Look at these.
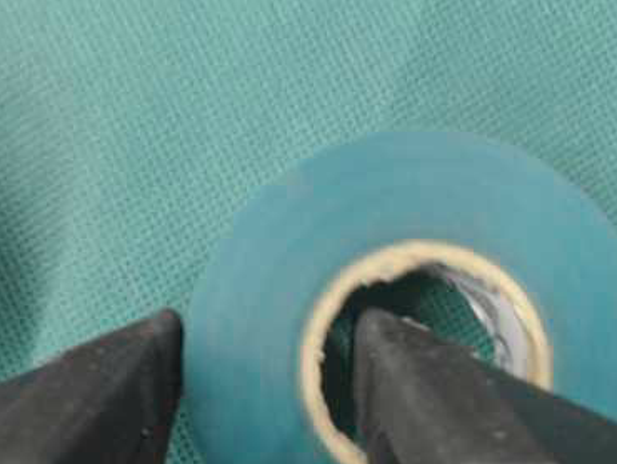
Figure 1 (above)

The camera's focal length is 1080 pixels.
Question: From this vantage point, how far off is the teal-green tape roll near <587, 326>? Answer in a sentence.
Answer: It's about 6.3 in away.

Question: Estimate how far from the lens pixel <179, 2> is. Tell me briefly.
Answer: Roughly 7.1 in from the viewpoint.

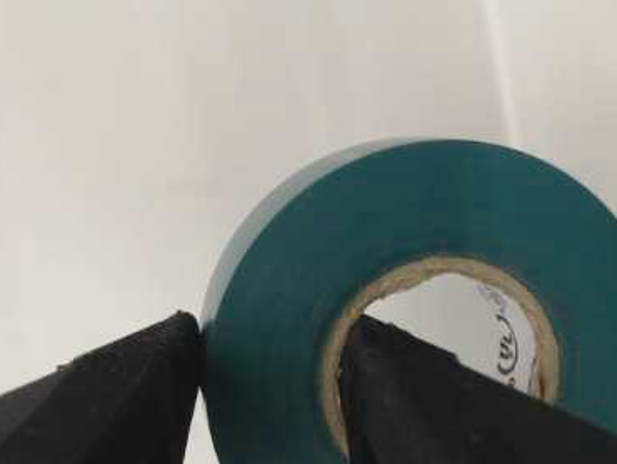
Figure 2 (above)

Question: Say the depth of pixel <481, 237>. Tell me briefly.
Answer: Roughly 6.0 in from the viewpoint.

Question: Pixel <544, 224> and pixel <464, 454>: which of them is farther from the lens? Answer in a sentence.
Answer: Pixel <544, 224> is the more distant one.

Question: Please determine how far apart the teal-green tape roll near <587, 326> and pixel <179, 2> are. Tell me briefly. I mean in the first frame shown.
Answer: Straight line: 3.3 in.

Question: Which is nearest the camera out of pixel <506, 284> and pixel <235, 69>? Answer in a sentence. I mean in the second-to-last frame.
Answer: Pixel <506, 284> is in front.

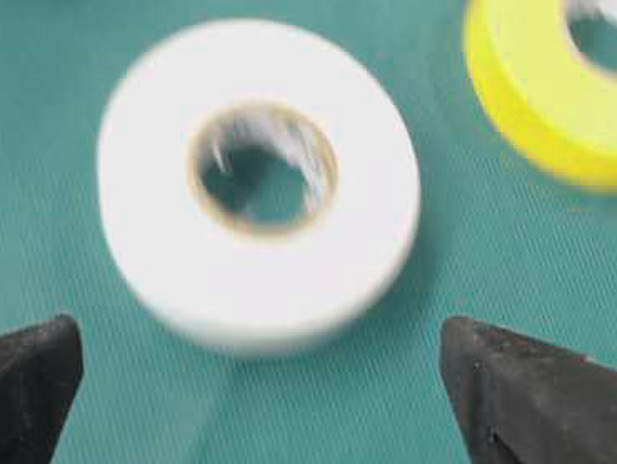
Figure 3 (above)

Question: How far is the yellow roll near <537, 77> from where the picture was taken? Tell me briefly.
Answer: Roughly 11.2 in.

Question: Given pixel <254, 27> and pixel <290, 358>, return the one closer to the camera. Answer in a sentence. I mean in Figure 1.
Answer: Pixel <290, 358> is the nearer one.

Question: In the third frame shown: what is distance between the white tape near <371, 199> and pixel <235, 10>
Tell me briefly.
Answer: Somewhere around 2.8 in.

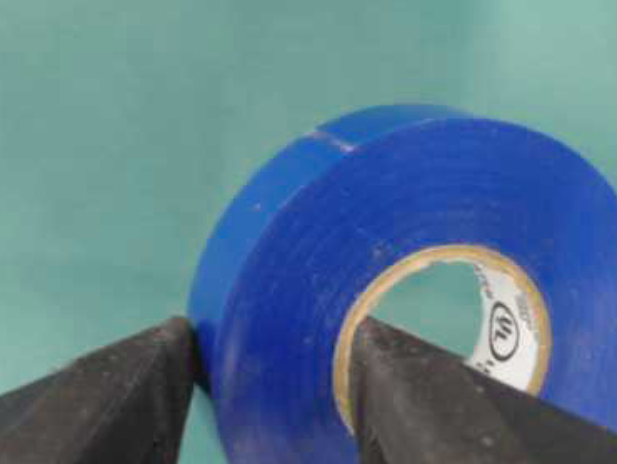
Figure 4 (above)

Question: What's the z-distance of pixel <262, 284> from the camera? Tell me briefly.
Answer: Estimated at 5.4 in.

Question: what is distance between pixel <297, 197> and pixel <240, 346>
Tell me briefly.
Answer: Just about 0.8 in.

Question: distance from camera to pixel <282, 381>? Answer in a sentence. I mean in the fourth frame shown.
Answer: It's roughly 5.6 in from the lens.

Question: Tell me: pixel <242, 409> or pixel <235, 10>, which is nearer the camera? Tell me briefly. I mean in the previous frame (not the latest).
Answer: Pixel <242, 409>, it seems.

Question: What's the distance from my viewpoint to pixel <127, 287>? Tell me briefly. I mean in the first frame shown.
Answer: 6.9 in or so.

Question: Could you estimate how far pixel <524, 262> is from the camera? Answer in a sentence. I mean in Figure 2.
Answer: I'd say 6.0 in.

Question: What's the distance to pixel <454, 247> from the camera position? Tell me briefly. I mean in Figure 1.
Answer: Around 6.1 in.

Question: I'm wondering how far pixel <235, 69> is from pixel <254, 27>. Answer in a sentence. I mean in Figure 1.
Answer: I'd say 0.3 in.

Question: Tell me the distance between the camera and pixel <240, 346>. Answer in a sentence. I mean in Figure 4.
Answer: Pixel <240, 346> sits about 5.5 in away.

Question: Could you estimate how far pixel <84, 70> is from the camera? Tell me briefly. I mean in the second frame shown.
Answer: Approximately 9.4 in.

